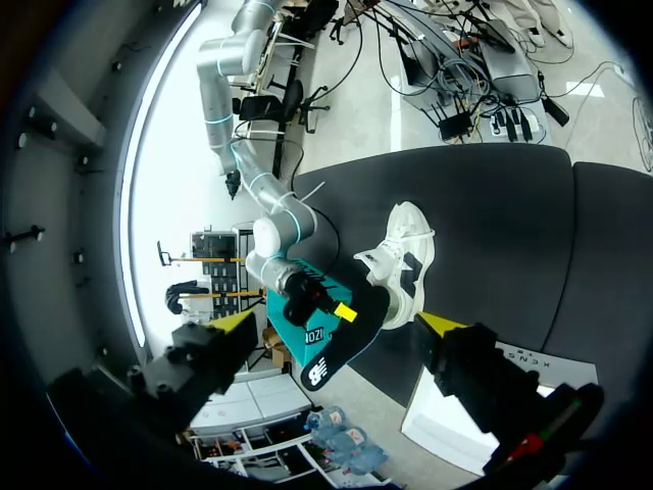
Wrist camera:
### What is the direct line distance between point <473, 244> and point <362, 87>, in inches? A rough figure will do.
78in.

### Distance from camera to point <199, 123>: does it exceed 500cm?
Nope.

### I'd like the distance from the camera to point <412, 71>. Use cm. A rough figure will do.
84cm.

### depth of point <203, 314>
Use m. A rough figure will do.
2.92m.

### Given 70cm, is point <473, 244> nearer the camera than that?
Yep.

